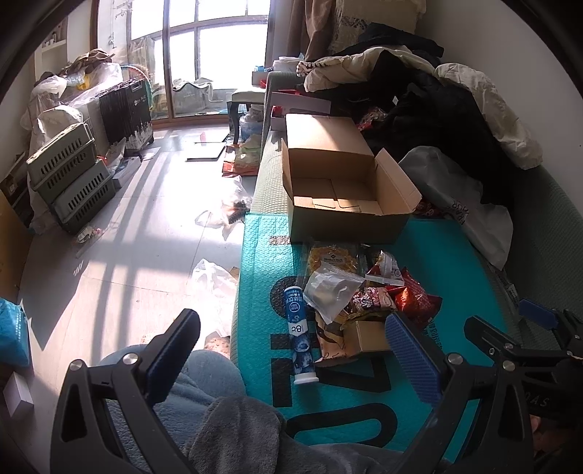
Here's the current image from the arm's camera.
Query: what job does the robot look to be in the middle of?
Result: It looks like it's packing or unpacking the loose items next to a box.
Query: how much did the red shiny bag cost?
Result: can't tell from a photo
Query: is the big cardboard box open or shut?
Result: open
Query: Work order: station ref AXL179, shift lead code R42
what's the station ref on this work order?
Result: The station ref is AXL179.
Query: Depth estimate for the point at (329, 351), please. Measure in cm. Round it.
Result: 28
